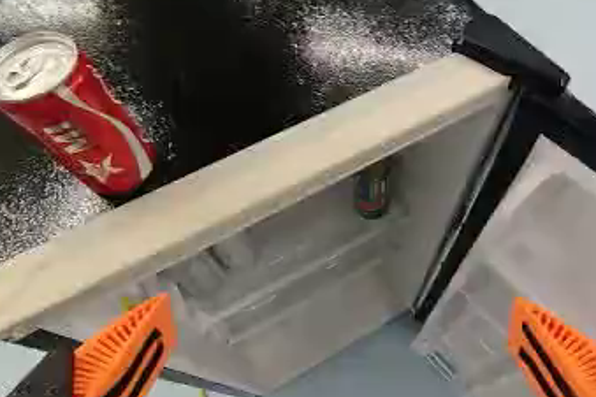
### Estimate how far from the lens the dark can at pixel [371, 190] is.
approximately 65.6 cm

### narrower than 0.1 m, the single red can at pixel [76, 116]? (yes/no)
yes

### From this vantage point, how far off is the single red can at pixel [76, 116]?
approximately 27.0 cm

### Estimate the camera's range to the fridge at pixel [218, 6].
approximately 41.5 cm

